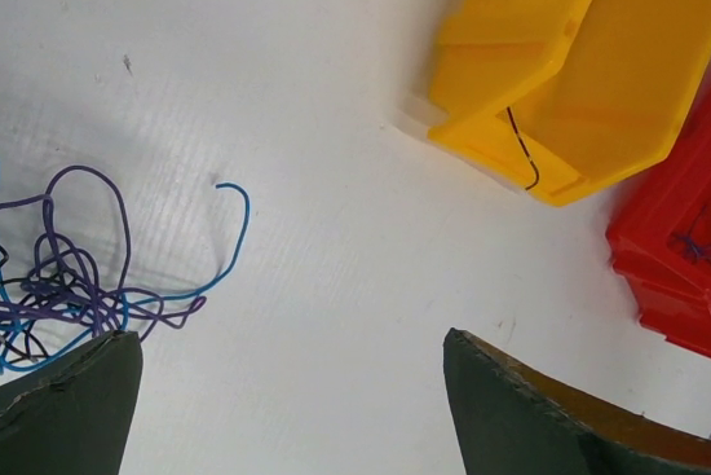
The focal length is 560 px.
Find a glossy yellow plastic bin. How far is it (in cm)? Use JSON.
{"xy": [597, 92], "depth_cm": 32.6}
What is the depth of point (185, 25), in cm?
22.7
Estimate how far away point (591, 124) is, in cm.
32.4
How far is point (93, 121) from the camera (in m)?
0.22
